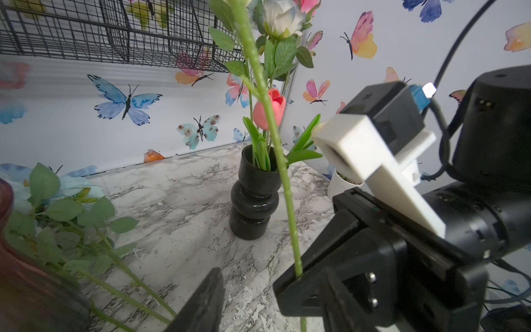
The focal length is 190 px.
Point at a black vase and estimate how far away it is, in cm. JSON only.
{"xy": [255, 190], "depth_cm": 34.0}
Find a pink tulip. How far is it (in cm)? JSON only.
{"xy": [277, 99], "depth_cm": 19.9}
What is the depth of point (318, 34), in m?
0.673
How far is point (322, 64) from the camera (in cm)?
68.9
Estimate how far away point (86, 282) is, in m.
0.287
